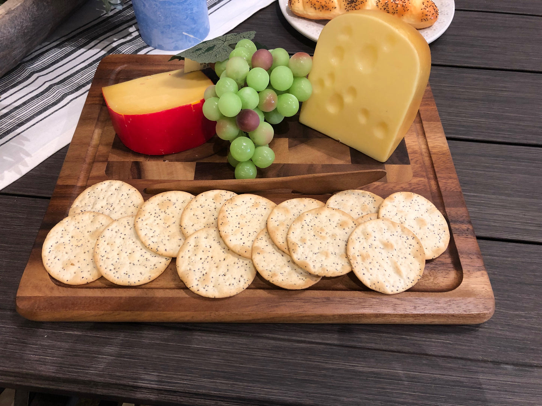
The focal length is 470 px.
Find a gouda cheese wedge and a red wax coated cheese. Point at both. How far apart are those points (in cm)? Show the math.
Gouda cheese wedge: at (367, 81), depth ≈ 44.8 cm
Red wax coated cheese: at (159, 112), depth ≈ 45.0 cm
Offset in the image plane ≈ 20.0 cm
Depth offset = 45.0 − 44.8 = 0.2 cm
Total distance = √(offset in the image plane² + depth offset²) = √(20.0² + 0.2²) = 20.0 cm
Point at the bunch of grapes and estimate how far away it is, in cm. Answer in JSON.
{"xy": [255, 101], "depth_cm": 44.0}
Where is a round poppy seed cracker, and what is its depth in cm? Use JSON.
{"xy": [213, 266], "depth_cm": 39.4}
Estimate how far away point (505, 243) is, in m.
0.440
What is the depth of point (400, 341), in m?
0.379
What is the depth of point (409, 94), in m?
0.429
